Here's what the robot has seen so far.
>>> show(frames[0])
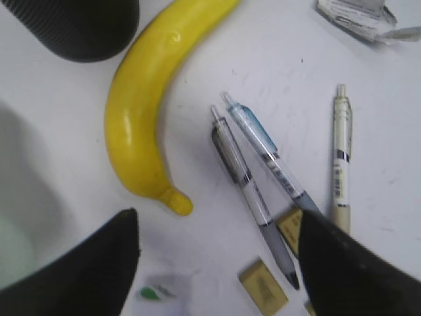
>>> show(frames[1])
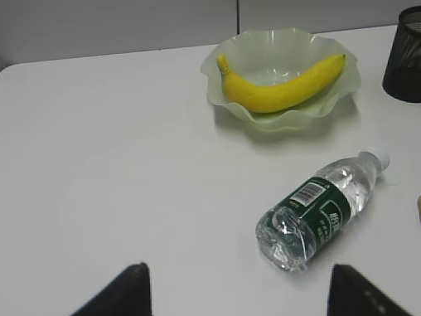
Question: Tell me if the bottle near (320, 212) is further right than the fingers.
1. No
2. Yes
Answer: 2

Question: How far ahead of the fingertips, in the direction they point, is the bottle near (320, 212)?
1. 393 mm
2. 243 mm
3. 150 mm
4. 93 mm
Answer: 2

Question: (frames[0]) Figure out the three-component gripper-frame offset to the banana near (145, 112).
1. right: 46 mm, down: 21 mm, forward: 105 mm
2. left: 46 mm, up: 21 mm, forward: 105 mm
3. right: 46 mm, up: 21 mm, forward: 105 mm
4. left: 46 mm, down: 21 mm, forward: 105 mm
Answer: 2

